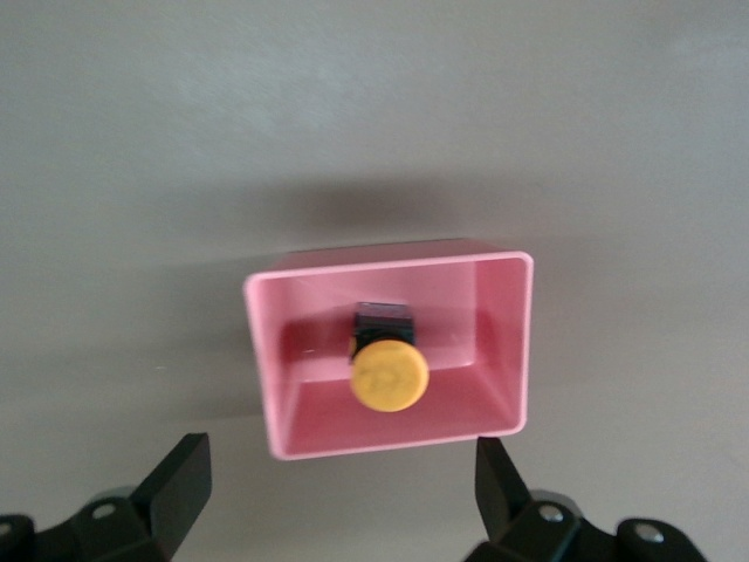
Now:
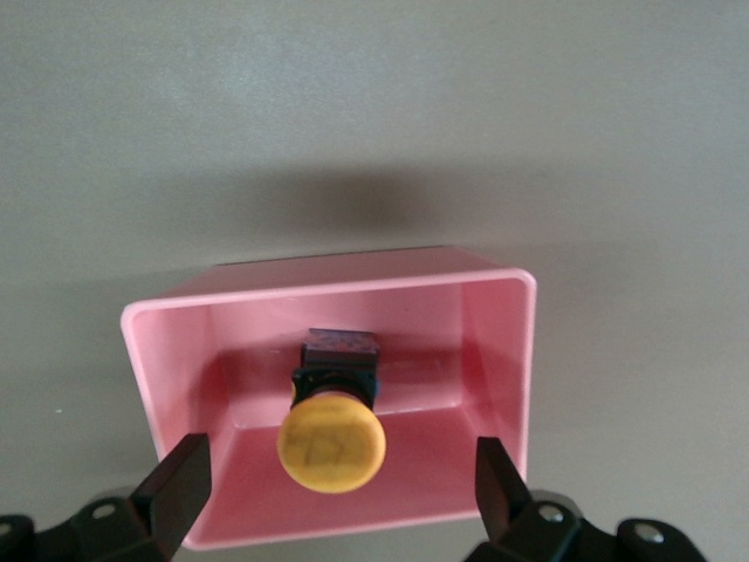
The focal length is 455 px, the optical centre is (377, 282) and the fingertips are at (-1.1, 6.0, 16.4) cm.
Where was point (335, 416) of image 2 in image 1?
[394, 353]
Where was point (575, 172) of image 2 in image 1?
[562, 182]
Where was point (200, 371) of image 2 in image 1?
[280, 333]
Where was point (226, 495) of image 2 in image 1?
[300, 425]
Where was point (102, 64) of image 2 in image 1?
[213, 103]
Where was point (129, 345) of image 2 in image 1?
[249, 304]
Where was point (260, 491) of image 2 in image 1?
[325, 421]
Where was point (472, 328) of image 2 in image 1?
[483, 300]
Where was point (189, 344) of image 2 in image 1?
[276, 311]
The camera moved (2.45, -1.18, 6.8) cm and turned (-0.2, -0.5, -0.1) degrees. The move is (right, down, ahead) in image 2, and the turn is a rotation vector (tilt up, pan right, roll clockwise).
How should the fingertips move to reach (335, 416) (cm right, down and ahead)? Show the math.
Match in image 1: (394, 353)
Lens distortion: small
Without the rotation = (394, 353) rotated by (0.2, 0.5, 0.1) degrees = (398, 351)
Disparity in y = 351 − 416 = -65 px
Pixels from centre = 351 − 282 = 69 px
Depth = (focal length × move down − pixels from centre × move ahead) / disparity = (455 × (-1.18) − 69 × 6.8) / (-65) = (-536.9 − 469.2) / (-65) = -1006.1 / (-65) = 15.5 cm
Right of the camera = (x − centre x) × depth / focal length = (335 − 377) × 15.5 / 455 = -1.4 cm
Down from the camera = (y − centre y) × depth / focal length = (416 − 282) × 15.5 / 455 = 4.6 cm
Offset = (right, down, depth) − fingertips = (-1.4, 4.6, 15.5) − (-1.1, 6.0, 16.4) = (-0.3, -1.4, -0.9) cm
Between the fingers? maybe
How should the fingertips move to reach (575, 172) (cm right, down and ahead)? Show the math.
Match in image 1: (562, 182)
Lens distortion: small
Without the rotation = (562, 182) rotated by (0.2, 0.5, 0.1) degrees = (567, 180)
Disparity in x = 567 − 575 = -8 px, too small to triangulate
Depth ≈ 22.2 cm
Right of the camera = (x − centre x) × depth / focal length = (575 − 377) × 22.2 / 455 = 9.7 cm
Down from the camera = (y − centre y) × depth / focal length = (172 − 282) × 22.2 / 455 = -5.4 cm
Offset = (right, down, depth) − fingertips = (9.7, -5.4, 22.2) − (-1.1, 6.0, 16.4) = (10.8, -11.4, 5.8) cm
Between the fingers? no
